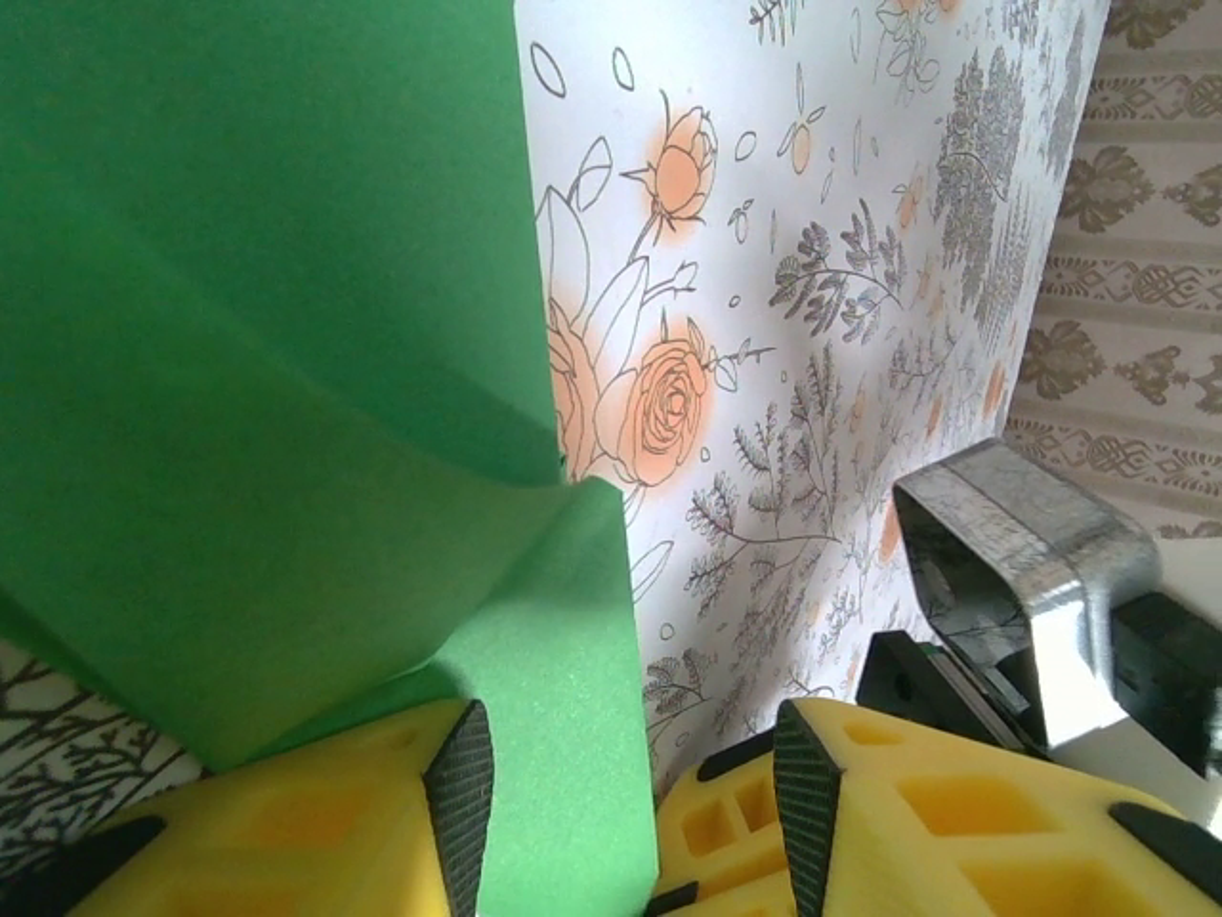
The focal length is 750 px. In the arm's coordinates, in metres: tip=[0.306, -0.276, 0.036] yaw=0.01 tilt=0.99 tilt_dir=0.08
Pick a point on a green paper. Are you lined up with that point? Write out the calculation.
Green paper: at (247, 381)
Going straight down, the gripper lands at: (547, 693)
Error right in the image: about -0.029 m
Error up in the image: about 0.051 m
Image right, in the arm's axes = (cos(yaw), sin(yaw)) = (cos(0.01), sin(0.01)) = (1.000, 0.010)
Image up, in the arm's axes = (-sin(yaw), cos(yaw)) = (-0.010, 1.000)
Move = error right * image right + error up * image up = -0.029 * (1.000, 0.010) + 0.051 * (-0.010, 1.000) = (-0.030, 0.051) m
New position = tip + move = (0.306, -0.276) + (-0.030, 0.051) = (0.276, -0.225) m
Length of the move = sqrt((-0.030)^2 + 0.051^2) = 0.059 m
Lined up (within 0.02 m)? 0.059 >= 0.02, so no
